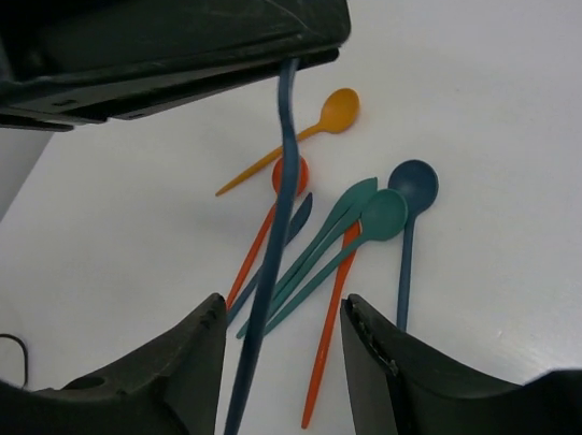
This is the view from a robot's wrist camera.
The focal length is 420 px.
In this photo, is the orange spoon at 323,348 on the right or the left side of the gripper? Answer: Right
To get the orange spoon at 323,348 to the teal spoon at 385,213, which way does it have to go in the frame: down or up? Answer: Up
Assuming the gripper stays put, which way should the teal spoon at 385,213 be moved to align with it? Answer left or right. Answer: Left
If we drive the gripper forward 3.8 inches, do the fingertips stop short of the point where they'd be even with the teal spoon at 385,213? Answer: Yes
